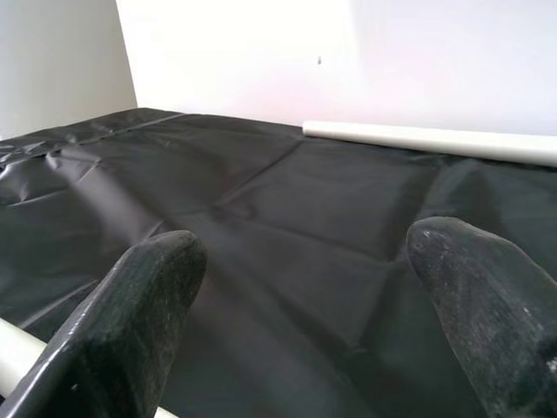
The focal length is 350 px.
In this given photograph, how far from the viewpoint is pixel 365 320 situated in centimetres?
22.0

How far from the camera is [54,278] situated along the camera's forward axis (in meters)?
0.24

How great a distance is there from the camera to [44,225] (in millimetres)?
311

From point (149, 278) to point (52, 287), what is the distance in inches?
8.33

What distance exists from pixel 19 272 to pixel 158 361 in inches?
9.36

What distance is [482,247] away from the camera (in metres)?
0.07

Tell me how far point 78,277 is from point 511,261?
260 mm

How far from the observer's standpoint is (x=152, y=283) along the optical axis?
0.225 ft

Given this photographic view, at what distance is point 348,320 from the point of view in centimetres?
22.0

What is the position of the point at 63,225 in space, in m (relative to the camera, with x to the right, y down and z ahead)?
(-0.191, 0.021, 0.312)

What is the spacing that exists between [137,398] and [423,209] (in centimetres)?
35.3

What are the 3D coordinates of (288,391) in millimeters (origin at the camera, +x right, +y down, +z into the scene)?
(5, 93, 172)

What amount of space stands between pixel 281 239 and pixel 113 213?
166 millimetres

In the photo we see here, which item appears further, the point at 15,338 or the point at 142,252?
the point at 15,338

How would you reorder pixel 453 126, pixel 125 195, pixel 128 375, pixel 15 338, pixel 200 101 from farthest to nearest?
pixel 200 101
pixel 453 126
pixel 125 195
pixel 15 338
pixel 128 375

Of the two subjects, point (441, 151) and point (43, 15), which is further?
point (43, 15)

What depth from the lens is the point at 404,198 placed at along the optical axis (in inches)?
15.58

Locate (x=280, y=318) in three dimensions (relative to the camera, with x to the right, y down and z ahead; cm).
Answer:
(0.1, 7.2, 21.9)

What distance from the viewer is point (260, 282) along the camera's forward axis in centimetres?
25.1

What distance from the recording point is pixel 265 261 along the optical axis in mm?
276

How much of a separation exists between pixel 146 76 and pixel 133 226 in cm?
69.0

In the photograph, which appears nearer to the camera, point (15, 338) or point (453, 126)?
point (15, 338)

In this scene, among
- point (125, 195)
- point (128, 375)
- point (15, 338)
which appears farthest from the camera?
point (125, 195)
